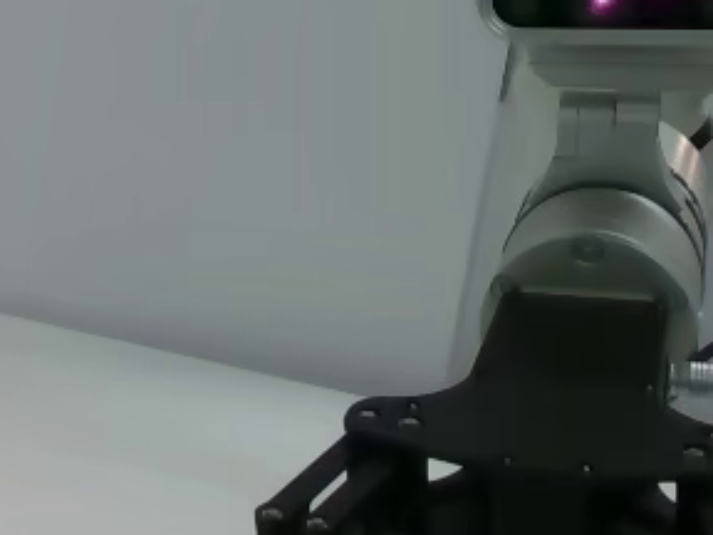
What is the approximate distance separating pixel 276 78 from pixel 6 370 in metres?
0.23

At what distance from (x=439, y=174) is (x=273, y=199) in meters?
0.10

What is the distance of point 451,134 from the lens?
86.2 cm

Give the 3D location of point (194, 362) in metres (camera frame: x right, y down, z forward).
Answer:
(-0.094, 0.055, 0.873)

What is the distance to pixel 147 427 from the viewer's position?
0.75 m

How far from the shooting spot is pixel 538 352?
41.6 centimetres

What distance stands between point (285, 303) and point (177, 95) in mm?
139

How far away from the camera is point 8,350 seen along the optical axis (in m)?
0.83

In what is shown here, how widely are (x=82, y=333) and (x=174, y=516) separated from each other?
266 millimetres

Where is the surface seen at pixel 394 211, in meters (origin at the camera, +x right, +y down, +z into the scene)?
(0.022, -0.032, 0.874)

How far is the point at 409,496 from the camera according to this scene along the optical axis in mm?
411

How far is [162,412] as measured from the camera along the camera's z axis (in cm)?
77.2

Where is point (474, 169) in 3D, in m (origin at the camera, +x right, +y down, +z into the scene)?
(0.067, -0.056, 0.865)

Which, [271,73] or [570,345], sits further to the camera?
[271,73]

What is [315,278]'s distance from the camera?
34.87 inches

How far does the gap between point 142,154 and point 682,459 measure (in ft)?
1.79

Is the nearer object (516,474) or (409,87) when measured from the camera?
(516,474)

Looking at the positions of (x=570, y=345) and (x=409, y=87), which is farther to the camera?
(x=409, y=87)

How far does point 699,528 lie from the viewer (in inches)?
15.12

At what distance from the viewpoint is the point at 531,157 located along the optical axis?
0.86 m

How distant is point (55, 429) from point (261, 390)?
0.15 meters
